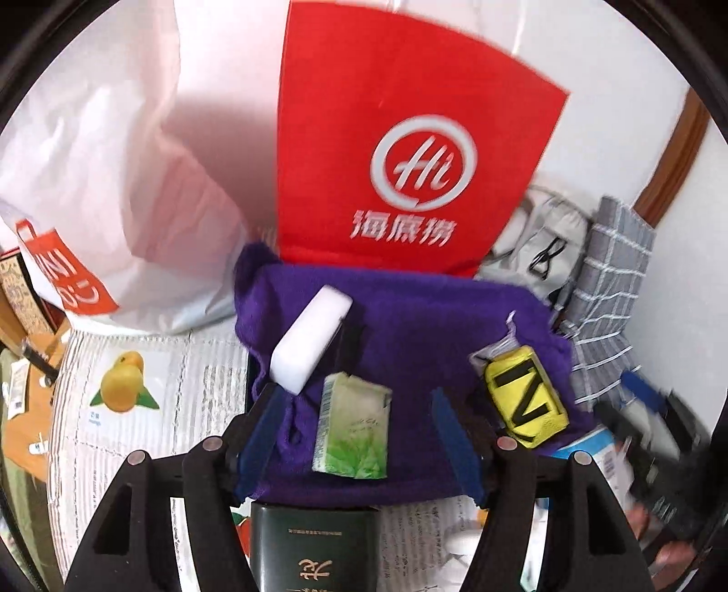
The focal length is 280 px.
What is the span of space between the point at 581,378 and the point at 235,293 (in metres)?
0.41

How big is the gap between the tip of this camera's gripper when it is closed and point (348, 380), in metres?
0.07

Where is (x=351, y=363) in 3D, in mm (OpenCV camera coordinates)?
(-6, 38, 222)

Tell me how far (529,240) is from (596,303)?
5.10 inches

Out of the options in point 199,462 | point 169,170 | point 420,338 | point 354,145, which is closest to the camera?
point 199,462

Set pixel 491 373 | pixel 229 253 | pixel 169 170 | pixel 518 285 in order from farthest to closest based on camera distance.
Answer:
pixel 518 285 → pixel 491 373 → pixel 229 253 → pixel 169 170

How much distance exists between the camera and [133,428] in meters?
0.17

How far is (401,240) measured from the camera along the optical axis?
0.838 feet

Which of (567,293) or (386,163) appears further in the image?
(567,293)

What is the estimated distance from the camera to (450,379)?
0.26 meters

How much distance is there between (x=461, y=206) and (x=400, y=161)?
7.4cm

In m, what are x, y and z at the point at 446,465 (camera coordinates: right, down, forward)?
(0.075, 0.128, 0.209)

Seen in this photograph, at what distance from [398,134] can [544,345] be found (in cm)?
28.2

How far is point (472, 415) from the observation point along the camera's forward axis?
8.8 cm

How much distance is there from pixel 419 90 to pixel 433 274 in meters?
0.19

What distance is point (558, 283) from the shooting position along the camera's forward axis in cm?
30.9

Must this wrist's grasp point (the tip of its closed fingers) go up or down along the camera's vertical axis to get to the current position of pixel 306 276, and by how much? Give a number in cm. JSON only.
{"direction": "up", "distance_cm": 7.3}

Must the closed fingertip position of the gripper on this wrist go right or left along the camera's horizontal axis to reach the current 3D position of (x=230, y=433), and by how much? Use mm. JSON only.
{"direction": "left", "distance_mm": 41}

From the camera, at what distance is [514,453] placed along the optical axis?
0.216 ft

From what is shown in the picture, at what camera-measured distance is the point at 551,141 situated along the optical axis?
0.28m

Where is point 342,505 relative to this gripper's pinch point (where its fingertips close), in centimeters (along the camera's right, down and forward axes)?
(-1.1, 9.0, 2.4)

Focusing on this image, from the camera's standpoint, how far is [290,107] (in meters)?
0.14

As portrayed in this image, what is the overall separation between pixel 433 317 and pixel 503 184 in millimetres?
160

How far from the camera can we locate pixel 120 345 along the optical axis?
209 millimetres

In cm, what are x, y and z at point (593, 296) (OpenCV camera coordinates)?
(28.5, -2.4, 25.1)

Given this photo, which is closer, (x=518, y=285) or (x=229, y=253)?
(x=229, y=253)

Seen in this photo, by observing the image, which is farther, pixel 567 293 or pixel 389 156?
pixel 567 293
